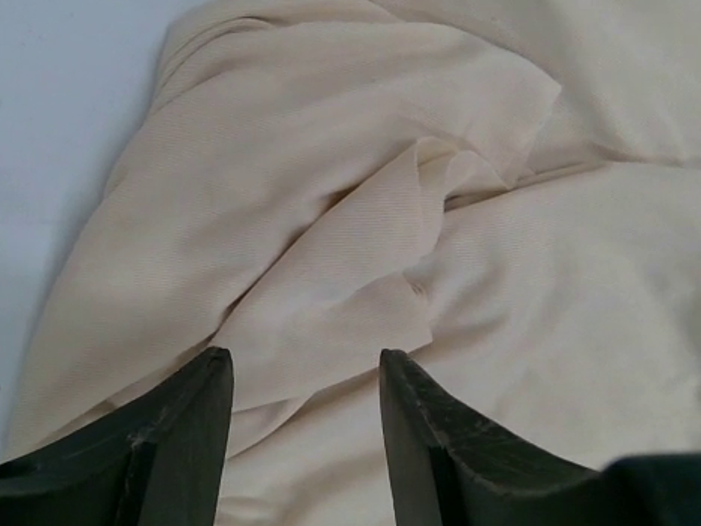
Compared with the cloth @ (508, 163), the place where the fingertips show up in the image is lower.
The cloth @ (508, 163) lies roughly 121 mm from the fingertips.
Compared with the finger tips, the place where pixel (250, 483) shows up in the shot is lower.
